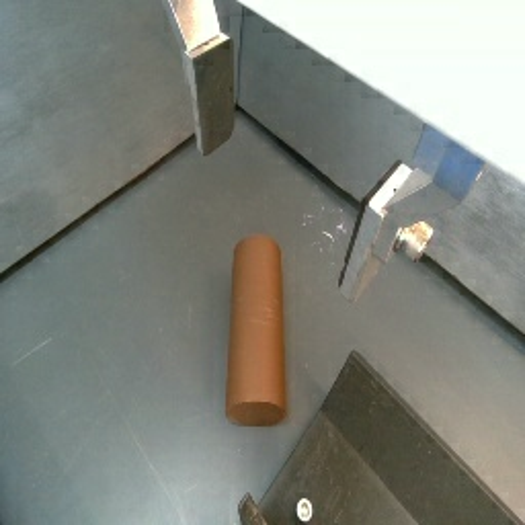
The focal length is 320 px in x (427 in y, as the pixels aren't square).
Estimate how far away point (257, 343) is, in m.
0.212
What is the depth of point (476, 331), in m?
0.262
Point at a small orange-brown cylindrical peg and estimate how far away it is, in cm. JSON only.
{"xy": [255, 392], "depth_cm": 19.7}
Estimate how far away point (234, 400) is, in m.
0.199
